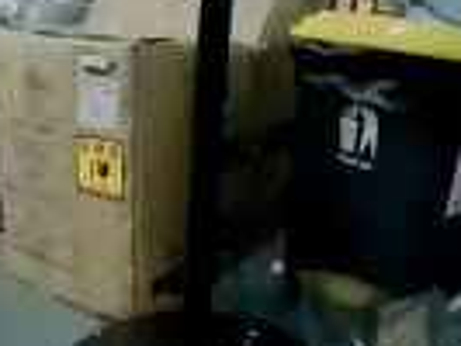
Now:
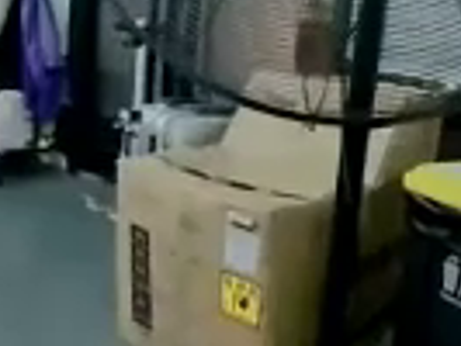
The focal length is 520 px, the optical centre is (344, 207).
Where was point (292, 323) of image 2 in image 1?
[165, 204]
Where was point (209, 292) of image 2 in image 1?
[64, 165]
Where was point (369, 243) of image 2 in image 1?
[247, 120]
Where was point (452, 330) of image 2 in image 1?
[354, 199]
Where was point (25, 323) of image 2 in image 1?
out of view
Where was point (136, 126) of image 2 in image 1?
out of view
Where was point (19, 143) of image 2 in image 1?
out of view
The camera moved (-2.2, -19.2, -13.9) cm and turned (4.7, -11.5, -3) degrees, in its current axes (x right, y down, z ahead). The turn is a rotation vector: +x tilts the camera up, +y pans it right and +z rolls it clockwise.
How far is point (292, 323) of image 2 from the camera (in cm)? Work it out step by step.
Same point in image 1: (165, 204)
Lens distortion: too large to triangulate
Depth ≈ 102.9 cm
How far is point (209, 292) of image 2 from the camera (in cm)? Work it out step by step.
Same point in image 1: (64, 165)
Lens distortion: too large to triangulate
Depth ≈ 102.3 cm
